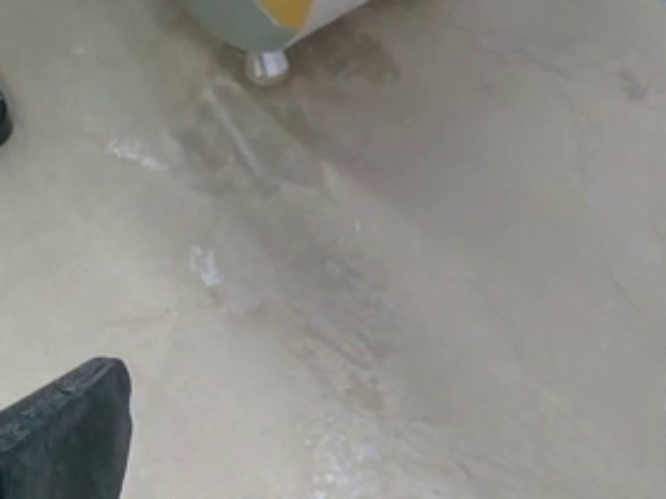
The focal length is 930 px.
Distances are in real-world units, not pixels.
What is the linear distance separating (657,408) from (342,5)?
0.267 m

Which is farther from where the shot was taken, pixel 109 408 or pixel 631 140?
pixel 631 140

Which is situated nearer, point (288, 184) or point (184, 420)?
point (184, 420)

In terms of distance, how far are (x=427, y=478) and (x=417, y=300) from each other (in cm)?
9.4

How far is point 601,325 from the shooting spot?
19.70 inches

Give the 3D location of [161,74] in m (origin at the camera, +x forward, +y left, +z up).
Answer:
(0.526, 0.095, 0.098)

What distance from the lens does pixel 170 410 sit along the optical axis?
1.486 feet

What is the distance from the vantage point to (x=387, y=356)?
0.478m

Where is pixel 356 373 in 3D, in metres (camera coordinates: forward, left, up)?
(0.472, -0.012, -0.063)

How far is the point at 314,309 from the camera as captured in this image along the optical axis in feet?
1.583

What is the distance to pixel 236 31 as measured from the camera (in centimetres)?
47.5

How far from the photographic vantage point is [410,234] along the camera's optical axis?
0.507 m

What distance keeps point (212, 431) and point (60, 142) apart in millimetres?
176

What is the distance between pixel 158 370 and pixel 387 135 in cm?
18.4

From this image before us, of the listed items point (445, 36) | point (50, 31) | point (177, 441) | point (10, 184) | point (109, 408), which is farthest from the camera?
point (445, 36)

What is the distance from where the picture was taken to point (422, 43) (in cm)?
55.9

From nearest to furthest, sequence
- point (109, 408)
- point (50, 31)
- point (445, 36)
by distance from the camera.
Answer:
point (109, 408), point (50, 31), point (445, 36)

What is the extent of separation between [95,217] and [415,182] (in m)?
0.174

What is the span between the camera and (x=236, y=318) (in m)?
0.475

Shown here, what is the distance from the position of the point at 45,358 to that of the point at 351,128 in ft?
0.676

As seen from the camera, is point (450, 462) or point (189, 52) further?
point (189, 52)

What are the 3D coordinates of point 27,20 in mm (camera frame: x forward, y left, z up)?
(528, 170, 128)

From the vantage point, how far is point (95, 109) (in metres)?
0.512
